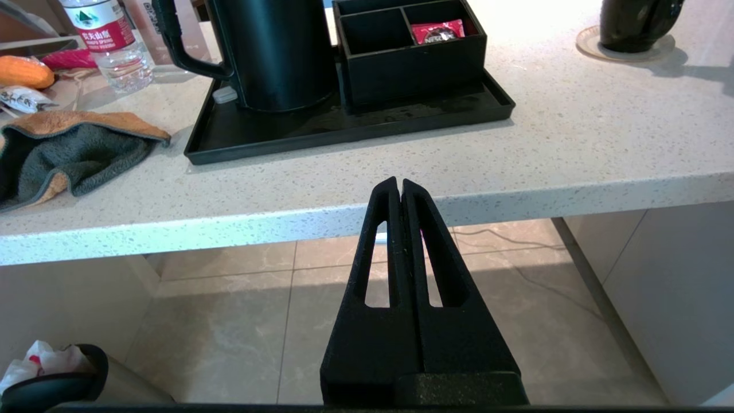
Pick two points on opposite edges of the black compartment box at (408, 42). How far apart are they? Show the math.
Real size ≈ 17.1 cm
Edge pixels: (340, 53), (483, 32)
Size in the image = √((483 - 340)² + (53 - 32)²) = 145 px
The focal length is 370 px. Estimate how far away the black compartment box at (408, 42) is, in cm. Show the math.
Depth = focal length × real size / size in the image = 370 × 17.1 / 145 = 43.6 cm
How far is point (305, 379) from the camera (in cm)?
109.9
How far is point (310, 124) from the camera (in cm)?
43.8
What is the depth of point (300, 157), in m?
0.39
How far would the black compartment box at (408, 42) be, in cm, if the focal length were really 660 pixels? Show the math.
Depth = focal length × real size / size in the image = 660 × 17.1 / 145 = 77.8 cm
